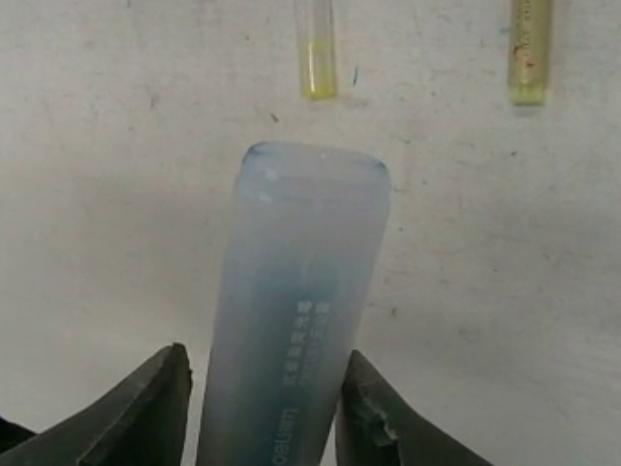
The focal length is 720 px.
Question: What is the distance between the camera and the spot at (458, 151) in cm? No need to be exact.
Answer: 25 cm.

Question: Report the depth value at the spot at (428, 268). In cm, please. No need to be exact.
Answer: 26 cm.

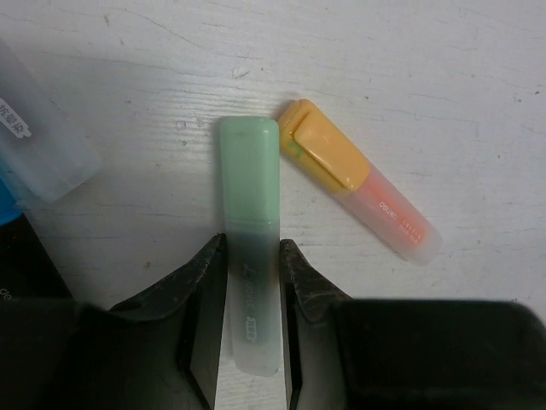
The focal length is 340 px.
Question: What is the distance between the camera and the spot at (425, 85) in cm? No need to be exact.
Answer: 17 cm.

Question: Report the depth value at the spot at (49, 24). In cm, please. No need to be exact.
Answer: 11 cm.

